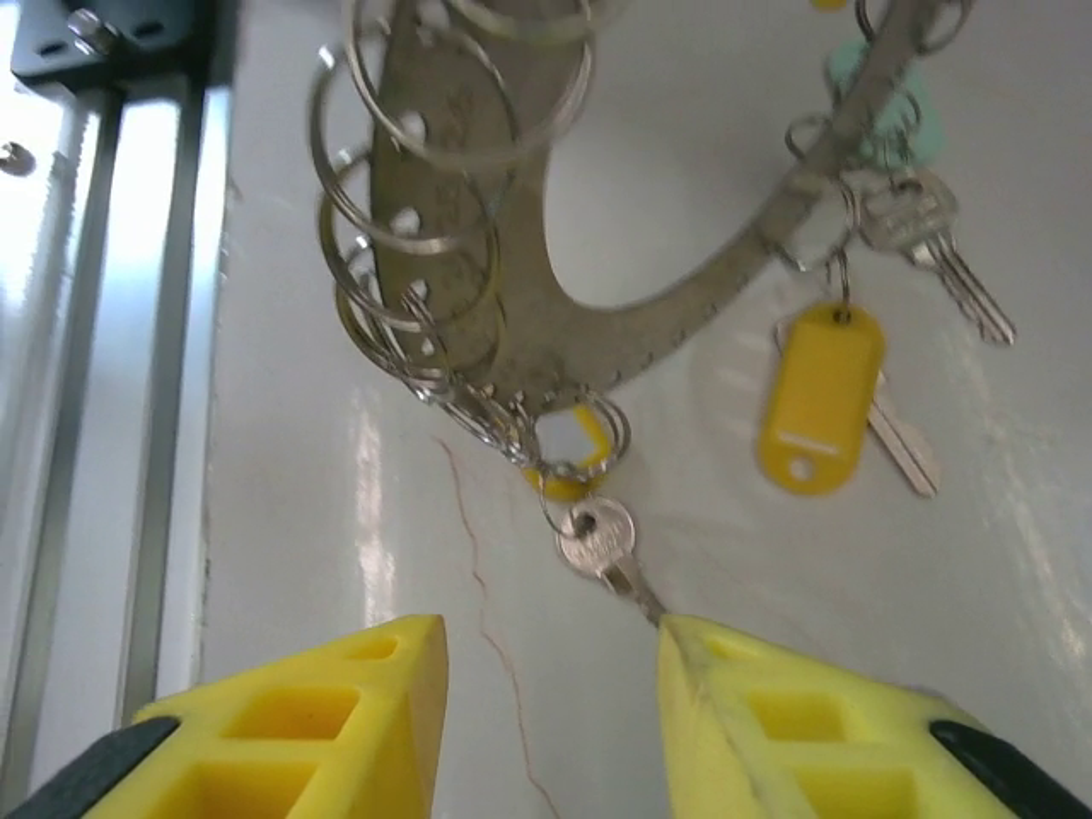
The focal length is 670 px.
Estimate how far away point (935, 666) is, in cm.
13.8
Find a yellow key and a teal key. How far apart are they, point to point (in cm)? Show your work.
Yellow key: at (816, 410), depth ~ 15.3 cm
Teal key: at (884, 152), depth ~ 18.0 cm
Gap in the image plane ~ 7.6 cm
Depth gap = 18.0 - 15.3 = 2.7 cm
Distance = sqrt(gap in the image plane**2 + depth gap**2) = sqrt(7.6**2 + 2.7**2) = 8.1 cm
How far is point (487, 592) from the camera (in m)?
0.156
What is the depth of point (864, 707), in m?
0.067
